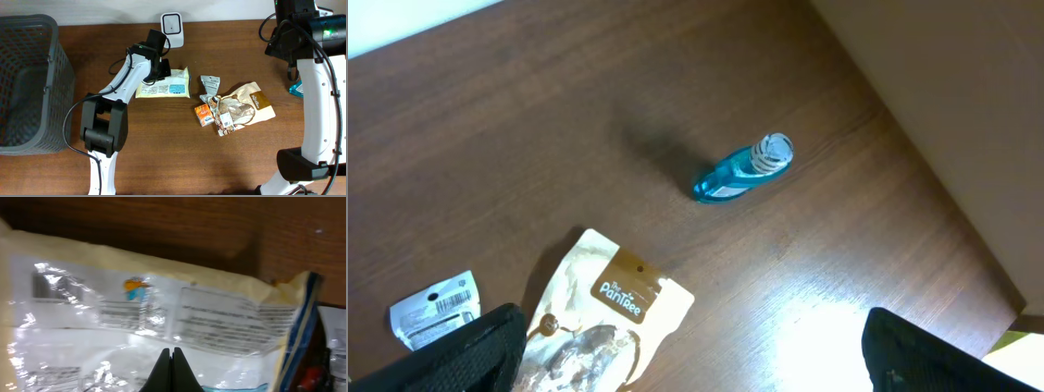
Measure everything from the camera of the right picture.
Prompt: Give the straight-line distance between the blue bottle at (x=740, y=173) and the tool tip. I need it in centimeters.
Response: 26.3 cm

